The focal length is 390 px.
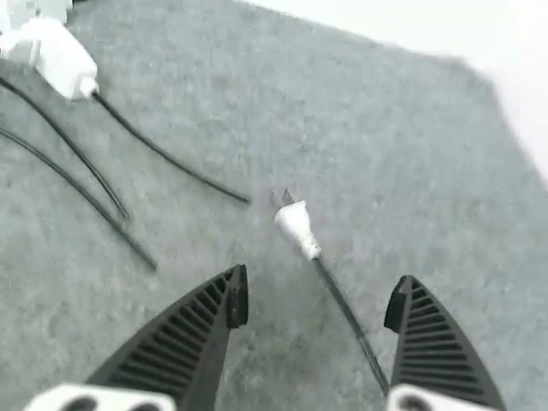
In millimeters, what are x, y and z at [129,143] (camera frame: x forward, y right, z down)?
(267, -105, -43)

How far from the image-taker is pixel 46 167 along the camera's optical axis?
234 millimetres

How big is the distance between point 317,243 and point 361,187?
0.080m

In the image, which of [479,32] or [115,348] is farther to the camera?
[479,32]

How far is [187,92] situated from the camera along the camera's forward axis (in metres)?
0.315

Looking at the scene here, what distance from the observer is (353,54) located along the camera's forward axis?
45.4cm

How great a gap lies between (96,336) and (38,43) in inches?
7.49

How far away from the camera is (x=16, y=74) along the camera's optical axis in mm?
264

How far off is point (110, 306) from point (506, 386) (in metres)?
0.271

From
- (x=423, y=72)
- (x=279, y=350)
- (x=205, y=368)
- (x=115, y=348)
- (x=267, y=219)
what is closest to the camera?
(x=205, y=368)

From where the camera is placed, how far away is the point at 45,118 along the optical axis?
0.233 meters

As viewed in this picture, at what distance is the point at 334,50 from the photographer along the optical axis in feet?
1.455

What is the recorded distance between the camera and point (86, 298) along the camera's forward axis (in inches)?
7.95

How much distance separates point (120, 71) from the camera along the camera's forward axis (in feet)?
0.988

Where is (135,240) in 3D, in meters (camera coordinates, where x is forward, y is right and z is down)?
(0.229, -0.086, 0.020)

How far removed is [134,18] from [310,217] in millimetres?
236

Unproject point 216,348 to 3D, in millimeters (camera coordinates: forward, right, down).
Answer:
(99, -17, 36)

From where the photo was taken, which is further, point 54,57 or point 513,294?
point 513,294

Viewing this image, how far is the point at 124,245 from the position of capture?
0.225m

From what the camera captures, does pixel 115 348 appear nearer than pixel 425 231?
Yes

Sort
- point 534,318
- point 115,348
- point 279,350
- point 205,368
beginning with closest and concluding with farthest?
1. point 205,368
2. point 115,348
3. point 279,350
4. point 534,318

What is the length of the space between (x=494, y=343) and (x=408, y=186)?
145mm

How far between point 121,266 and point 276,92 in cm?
21.7
